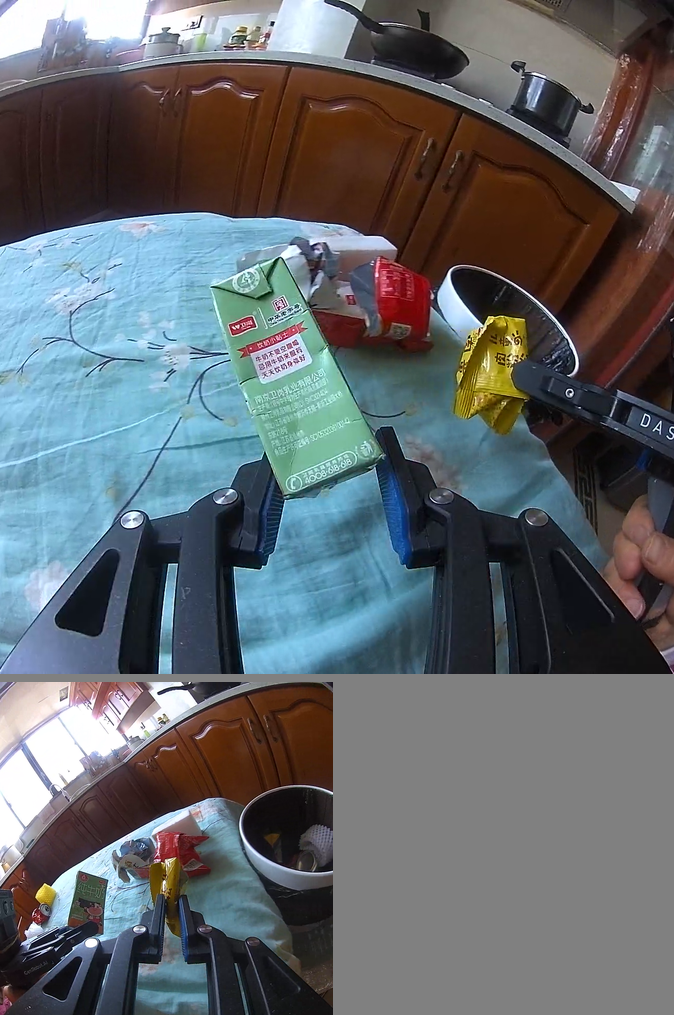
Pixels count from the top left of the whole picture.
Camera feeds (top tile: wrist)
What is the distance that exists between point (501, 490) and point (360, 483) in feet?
0.362

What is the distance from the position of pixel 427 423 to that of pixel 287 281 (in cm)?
16.8

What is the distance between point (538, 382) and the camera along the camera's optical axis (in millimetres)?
144

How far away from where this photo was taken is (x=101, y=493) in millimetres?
125

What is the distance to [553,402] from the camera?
0.442ft

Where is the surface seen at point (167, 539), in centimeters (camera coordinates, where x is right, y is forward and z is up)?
(-4.2, 6.0, -4.9)

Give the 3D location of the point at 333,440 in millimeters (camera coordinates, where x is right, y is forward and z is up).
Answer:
(-1, 83, -27)

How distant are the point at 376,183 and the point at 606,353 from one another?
0.754 meters

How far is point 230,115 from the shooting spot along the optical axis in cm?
80.8

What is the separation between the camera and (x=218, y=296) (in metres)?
0.105

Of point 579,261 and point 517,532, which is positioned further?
point 579,261

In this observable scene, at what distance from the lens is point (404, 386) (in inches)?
9.84

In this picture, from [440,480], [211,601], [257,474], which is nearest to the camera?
[211,601]

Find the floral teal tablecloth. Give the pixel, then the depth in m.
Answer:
(71, 374), 0.169 m

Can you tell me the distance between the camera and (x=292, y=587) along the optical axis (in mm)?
123

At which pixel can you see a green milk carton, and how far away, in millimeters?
[291,374], 91 millimeters

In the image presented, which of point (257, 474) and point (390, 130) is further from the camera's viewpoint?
point (390, 130)

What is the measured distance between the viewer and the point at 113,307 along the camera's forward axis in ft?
0.739
